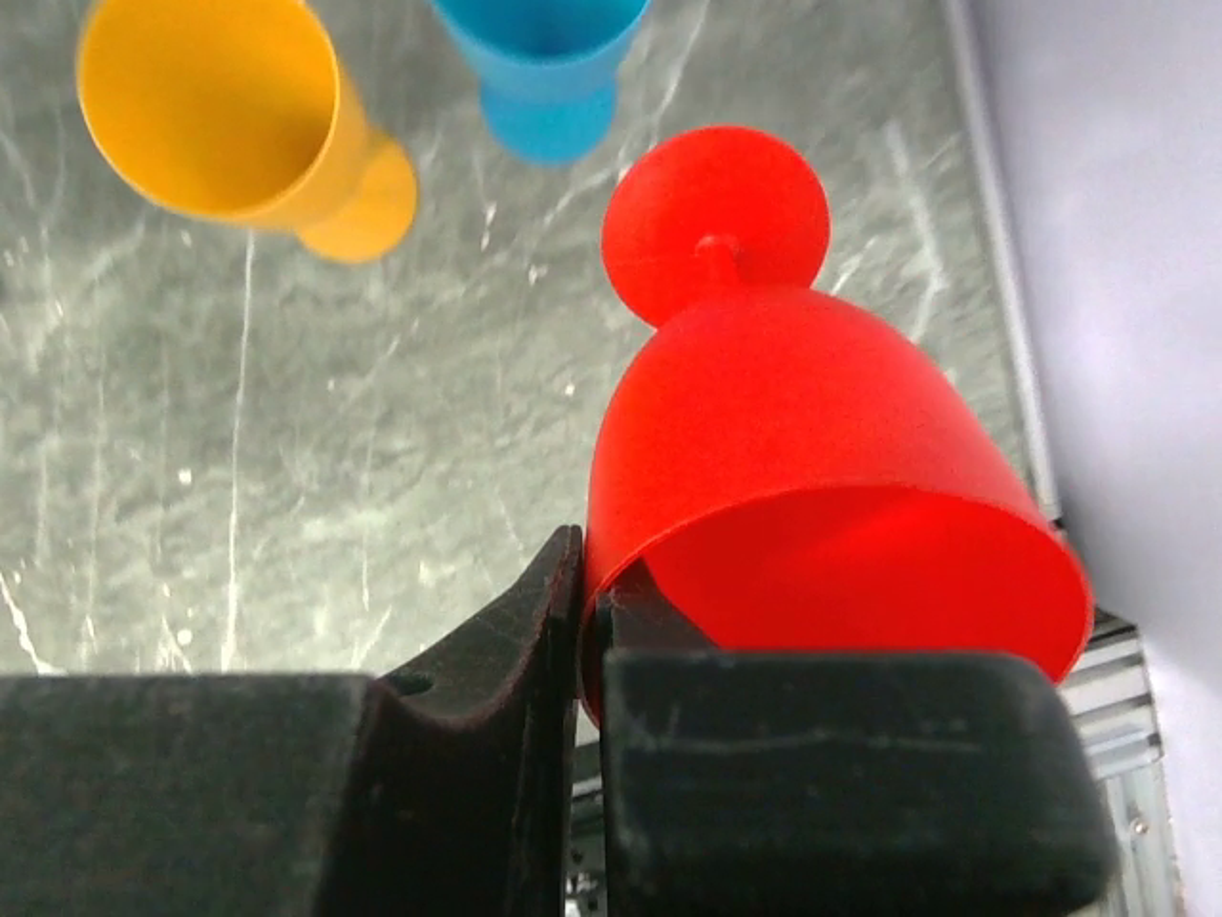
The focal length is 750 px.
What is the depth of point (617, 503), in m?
0.121
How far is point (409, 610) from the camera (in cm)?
44.1
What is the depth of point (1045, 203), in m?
0.431
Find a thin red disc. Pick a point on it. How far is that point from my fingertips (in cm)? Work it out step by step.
Where the fingertips would meet: at (609, 538), depth ≈ 14.9 cm
Thin red disc: at (718, 209), depth ≈ 23.2 cm
Ahead = object depth − fingertip depth = 23.2 − 14.9 = 8.3 cm
Right of the fingertips ≈ 3.2 cm
Down from the fingertips ≈ -9.2 cm
Total distance = √(ahead² + right² + down²) = √(8.3² + 3.2² + (-9.2)²) = 12.8 cm
